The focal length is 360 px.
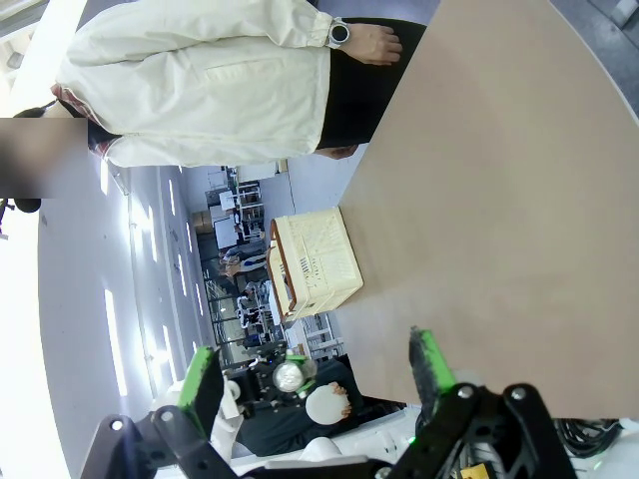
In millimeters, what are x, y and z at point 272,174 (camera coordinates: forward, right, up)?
(5079, -685, 1089)

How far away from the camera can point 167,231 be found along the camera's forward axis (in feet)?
15.47

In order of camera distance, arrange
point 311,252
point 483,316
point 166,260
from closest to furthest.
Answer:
point 483,316
point 311,252
point 166,260

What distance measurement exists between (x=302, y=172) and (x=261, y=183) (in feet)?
4.59

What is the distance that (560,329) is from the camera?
0.37 m

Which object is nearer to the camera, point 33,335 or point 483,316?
point 483,316

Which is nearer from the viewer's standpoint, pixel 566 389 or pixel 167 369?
pixel 566 389

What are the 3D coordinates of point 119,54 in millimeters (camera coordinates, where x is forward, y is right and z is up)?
(530, -377, 367)

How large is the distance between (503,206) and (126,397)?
3.50m

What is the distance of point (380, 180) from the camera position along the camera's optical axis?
766mm

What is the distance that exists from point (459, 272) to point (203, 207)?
489.3 cm

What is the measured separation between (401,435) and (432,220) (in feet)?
2.47

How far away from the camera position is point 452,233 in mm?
560

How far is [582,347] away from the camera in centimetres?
33.2

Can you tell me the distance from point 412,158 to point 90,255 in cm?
336.7

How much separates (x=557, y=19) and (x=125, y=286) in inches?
171.48

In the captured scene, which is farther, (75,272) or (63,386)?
(75,272)

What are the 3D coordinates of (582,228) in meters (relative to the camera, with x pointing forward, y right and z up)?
(0.314, 0.285, 0.023)

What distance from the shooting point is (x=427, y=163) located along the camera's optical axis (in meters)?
0.58

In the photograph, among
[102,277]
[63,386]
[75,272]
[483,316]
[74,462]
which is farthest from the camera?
[102,277]

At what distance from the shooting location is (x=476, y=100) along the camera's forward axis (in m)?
0.43

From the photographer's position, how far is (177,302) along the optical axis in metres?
4.58

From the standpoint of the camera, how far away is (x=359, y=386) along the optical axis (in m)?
1.23
